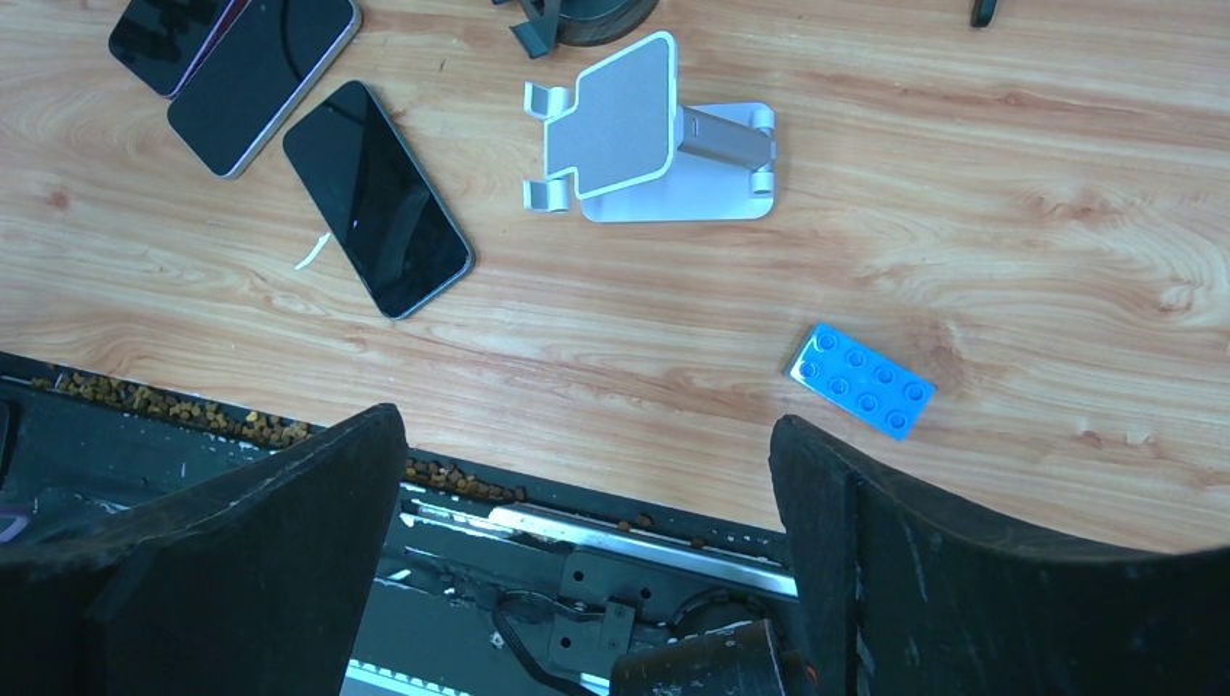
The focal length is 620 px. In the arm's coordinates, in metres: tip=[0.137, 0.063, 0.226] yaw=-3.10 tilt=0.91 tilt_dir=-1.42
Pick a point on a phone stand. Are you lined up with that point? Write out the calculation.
Phone stand: pixel (667, 163)
Where the gripper would land if lowered vertically: (658, 385)
Offset right in the picture ≈ 0.013 m
Offset up in the picture ≈ 0.100 m
Picture right, in the arm's axes = (cos(yaw), sin(yaw)) = (cos(-3.10), sin(-3.10)) = (-0.999, -0.042)
Picture up, in the arm's axes = (-sin(yaw), cos(yaw)) = (0.042, -0.999)
Move = offset right * picture right + offset up * picture up = 0.013 * (-0.999, -0.042) + 0.100 * (0.042, -0.999) = (-0.009, -0.100) m
Goal = tip + move = (0.137, 0.063) + (-0.009, -0.100) = (0.128, -0.037) m
Distance to move = sqrt((-0.009)^2 + (-0.100)^2) = 0.100 m
Lined up (within 0.02 m)? 0.100 >= 0.02, so no
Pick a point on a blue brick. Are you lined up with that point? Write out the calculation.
Blue brick: pixel (843, 370)
Where the gripper would land if lowered vertically: (658, 385)
Offset right in the picture ≈ 0.095 m
Offset up in the picture ≈ 0.009 m
Picture right, in the arm's axes = (cos(yaw), sin(yaw)) = (cos(-3.10), sin(-3.10)) = (-0.999, -0.042)
Picture up, in the arm's axes = (-sin(yaw), cos(yaw)) = (0.042, -0.999)
Move = offset right * picture right + offset up * picture up = 0.095 * (-0.999, -0.042) + 0.009 * (0.042, -0.999) = (-0.095, -0.013) m
Goal = tip + move = (0.137, 0.063) + (-0.095, -0.013) = (0.042, 0.050) m
Distance to move = sqrt((-0.095)^2 + (-0.013)^2) = 0.096 m
Lined up (within 0.02 m)? 0.096 >= 0.02, so no
